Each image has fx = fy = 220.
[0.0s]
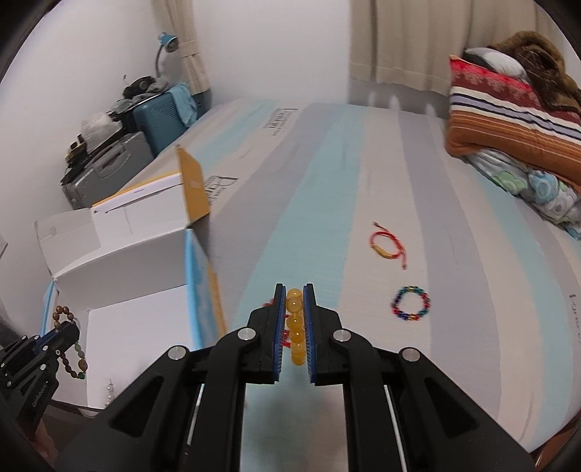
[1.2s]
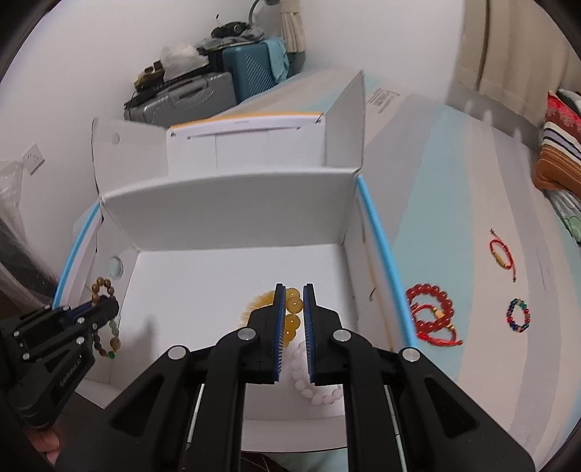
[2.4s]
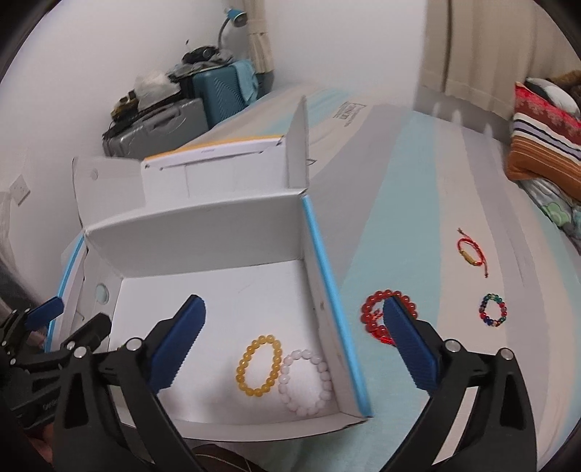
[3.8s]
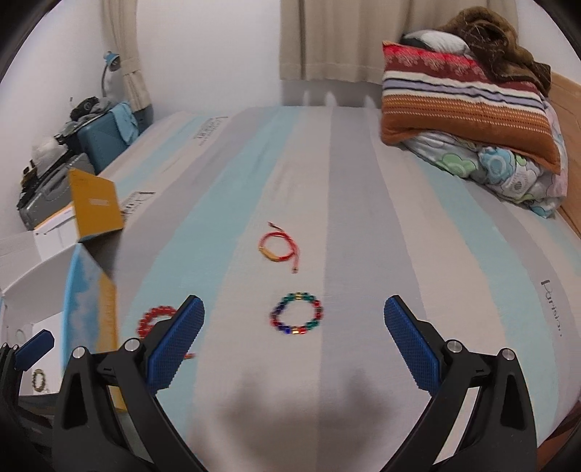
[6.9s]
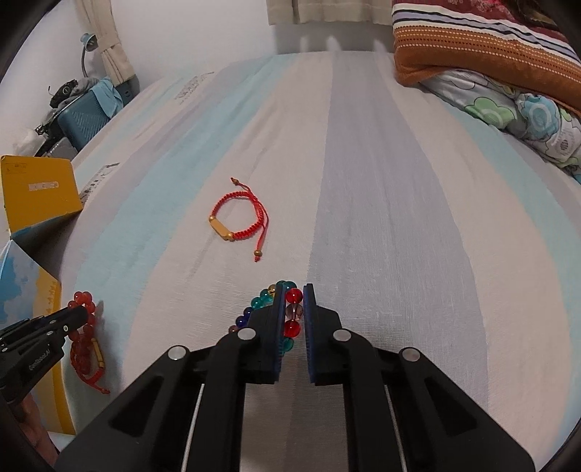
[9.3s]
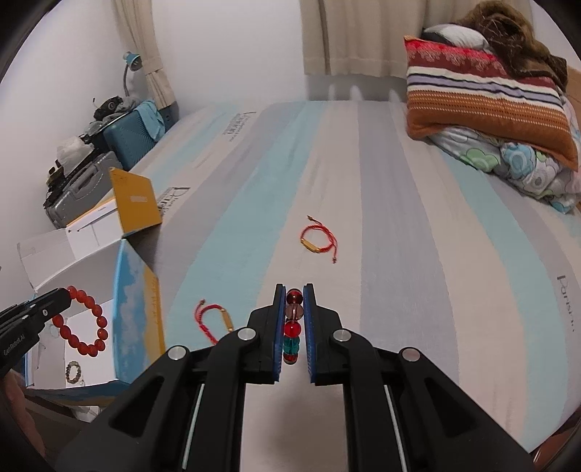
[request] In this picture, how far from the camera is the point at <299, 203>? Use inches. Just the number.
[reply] 19.1
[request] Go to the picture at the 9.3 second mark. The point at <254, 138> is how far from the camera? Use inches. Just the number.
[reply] 30.8
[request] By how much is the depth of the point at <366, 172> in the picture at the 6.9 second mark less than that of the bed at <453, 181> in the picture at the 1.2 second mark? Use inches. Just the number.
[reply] 7.2
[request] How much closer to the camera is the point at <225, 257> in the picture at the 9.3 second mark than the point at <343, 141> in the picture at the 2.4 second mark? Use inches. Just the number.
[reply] 10.9
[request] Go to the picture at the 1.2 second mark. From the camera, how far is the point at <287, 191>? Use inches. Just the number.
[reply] 9.4
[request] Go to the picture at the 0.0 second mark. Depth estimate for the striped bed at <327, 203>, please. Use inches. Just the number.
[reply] 19.8
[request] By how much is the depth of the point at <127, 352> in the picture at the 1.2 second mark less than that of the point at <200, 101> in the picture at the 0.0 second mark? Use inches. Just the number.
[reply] 34.8
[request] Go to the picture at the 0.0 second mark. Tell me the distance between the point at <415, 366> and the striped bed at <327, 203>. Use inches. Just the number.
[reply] 18.3
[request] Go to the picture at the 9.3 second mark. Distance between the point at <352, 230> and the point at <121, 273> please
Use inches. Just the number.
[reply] 15.7
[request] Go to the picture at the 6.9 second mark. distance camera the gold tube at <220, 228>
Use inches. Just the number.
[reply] 8.1
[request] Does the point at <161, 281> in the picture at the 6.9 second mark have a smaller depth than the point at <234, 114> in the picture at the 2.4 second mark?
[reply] yes
